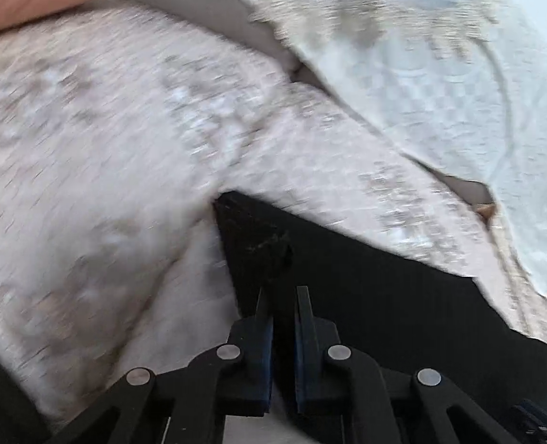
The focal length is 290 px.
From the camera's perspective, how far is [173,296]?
0.526ft

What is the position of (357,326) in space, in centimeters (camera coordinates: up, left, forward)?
(-6.0, -4.8, 15.6)

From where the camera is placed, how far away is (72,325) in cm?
11.2

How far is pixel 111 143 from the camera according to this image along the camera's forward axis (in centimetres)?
18.6

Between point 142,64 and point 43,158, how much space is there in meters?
0.197

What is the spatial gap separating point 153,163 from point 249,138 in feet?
0.470

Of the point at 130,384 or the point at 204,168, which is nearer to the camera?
the point at 130,384

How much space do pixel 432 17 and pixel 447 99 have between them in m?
0.174

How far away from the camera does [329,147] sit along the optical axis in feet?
1.232

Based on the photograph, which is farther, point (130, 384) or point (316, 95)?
point (316, 95)

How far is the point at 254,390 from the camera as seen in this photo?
6.5 centimetres

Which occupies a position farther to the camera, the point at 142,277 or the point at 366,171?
the point at 366,171

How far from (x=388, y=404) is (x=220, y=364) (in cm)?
4.3

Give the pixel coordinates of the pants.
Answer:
[334,272]

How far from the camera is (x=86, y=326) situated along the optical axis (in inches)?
4.64

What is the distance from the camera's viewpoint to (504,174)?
516 millimetres

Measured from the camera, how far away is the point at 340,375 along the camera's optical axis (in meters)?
0.069

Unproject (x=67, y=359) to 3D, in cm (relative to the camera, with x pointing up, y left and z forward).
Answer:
(-6.5, 9.8, 10.1)
